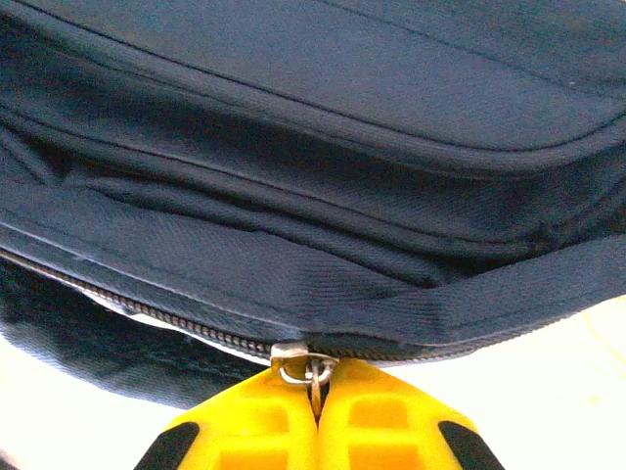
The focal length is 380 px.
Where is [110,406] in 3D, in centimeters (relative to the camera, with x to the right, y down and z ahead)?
(-12.5, 10.5, 23.1)

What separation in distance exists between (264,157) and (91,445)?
23.1cm

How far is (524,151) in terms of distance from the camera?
10.9cm

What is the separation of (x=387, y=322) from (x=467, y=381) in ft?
0.454

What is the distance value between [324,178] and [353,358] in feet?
0.181

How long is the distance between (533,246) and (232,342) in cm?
9.4

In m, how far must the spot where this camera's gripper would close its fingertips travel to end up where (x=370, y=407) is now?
0.024

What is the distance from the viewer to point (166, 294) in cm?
9.1

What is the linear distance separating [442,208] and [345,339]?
5.6 cm

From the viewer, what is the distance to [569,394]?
18.5cm

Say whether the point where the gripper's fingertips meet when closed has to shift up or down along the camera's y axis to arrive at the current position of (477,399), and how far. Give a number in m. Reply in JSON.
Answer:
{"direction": "down", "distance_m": 0.048}

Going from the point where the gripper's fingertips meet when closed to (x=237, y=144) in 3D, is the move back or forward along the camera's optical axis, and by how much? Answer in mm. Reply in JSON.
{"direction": "forward", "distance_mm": 26}

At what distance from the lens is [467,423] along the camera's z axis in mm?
63

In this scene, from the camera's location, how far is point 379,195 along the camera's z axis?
118 millimetres

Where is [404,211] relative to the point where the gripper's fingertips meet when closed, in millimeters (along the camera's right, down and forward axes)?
(27, -43, 24)

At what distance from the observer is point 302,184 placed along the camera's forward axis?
0.120 metres

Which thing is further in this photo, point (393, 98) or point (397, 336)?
point (393, 98)

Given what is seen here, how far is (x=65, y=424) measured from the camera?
0.782 feet

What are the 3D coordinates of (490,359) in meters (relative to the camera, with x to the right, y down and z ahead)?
(0.088, 0.062, 0.189)

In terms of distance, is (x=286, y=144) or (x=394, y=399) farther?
(x=286, y=144)

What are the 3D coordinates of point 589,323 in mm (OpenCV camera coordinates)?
(130, 42, 179)

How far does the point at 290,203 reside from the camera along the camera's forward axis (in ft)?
0.390

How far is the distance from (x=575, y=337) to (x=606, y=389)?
3.0cm

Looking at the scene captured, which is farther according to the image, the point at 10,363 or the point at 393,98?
the point at 10,363

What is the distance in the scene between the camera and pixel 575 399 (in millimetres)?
184

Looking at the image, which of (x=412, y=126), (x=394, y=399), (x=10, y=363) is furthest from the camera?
(x=10, y=363)

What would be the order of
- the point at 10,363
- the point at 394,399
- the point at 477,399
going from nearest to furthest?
the point at 394,399
the point at 477,399
the point at 10,363
